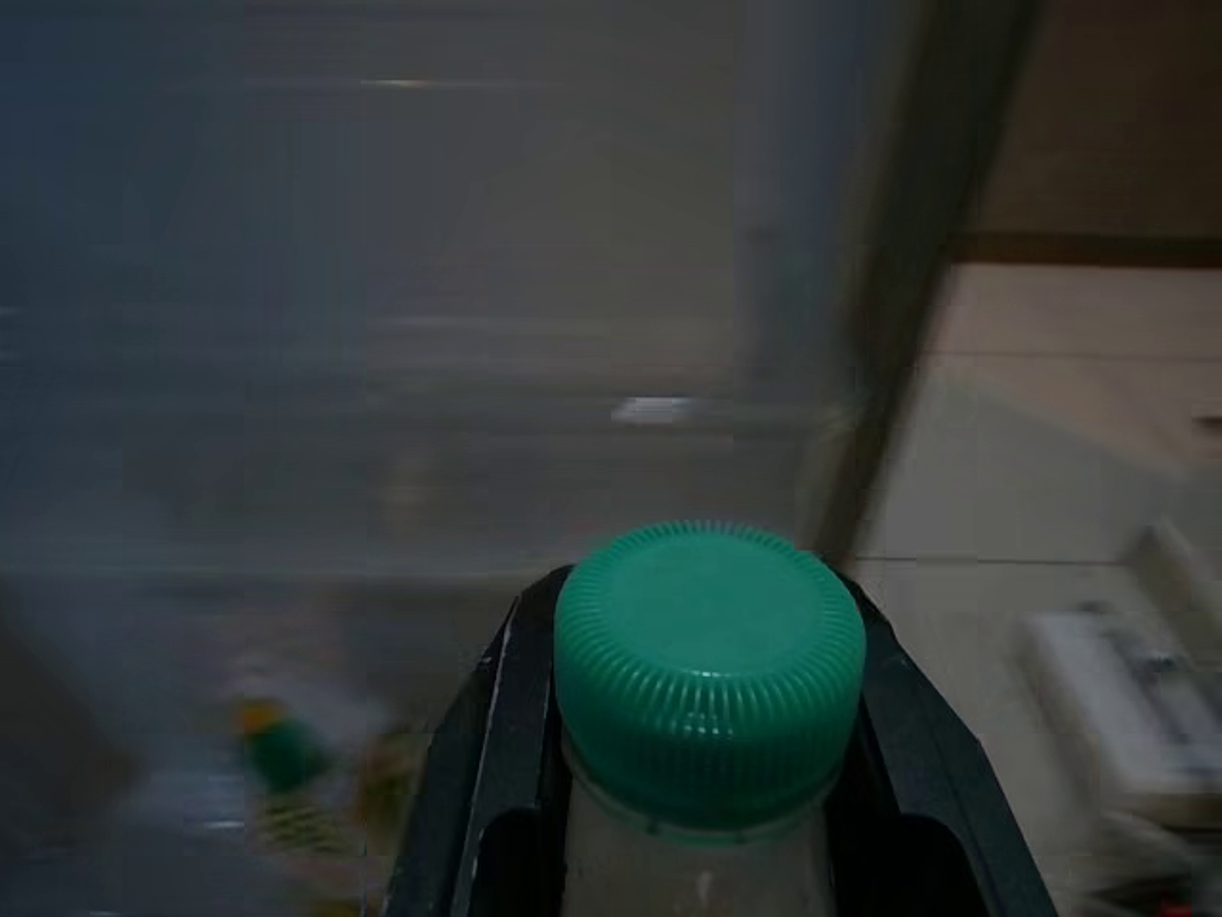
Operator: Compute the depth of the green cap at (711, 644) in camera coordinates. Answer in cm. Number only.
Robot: 6.6
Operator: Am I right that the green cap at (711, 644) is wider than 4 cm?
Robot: No
